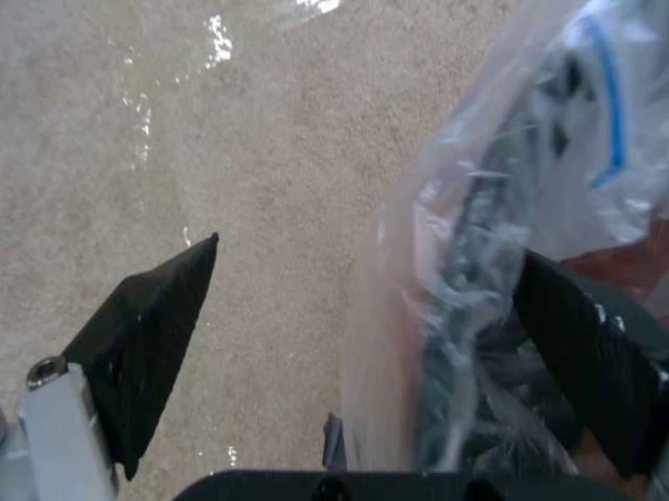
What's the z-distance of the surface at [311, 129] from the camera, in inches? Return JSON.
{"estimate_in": 13.9}

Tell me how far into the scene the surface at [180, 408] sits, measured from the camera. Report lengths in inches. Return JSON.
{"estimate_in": 12.8}

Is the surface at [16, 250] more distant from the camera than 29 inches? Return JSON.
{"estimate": false}

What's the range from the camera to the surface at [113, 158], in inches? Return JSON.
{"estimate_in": 14.0}

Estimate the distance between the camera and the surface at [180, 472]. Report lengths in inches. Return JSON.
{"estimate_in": 12.5}

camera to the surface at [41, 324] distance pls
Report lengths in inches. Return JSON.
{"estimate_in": 13.2}

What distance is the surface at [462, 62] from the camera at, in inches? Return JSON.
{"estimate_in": 14.0}

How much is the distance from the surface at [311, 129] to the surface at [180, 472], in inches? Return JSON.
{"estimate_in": 11.1}

